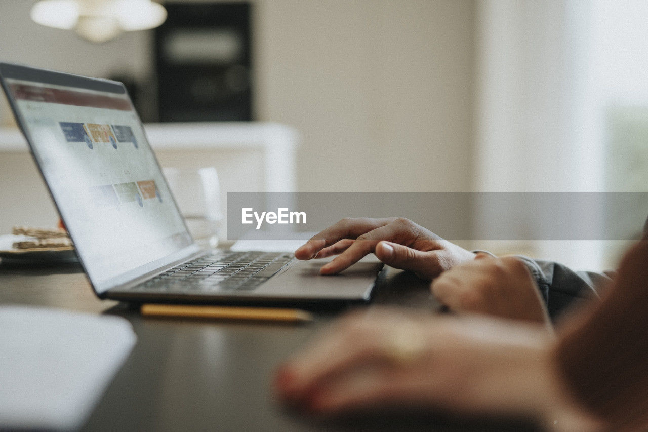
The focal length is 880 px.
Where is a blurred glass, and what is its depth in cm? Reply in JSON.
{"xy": [198, 201], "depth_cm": 120.7}
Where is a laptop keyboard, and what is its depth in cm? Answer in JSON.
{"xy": [220, 272], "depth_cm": 94.4}
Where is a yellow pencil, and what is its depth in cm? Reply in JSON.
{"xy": [228, 312], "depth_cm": 79.5}
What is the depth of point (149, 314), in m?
0.81
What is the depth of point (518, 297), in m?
0.76
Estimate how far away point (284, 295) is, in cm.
81.7
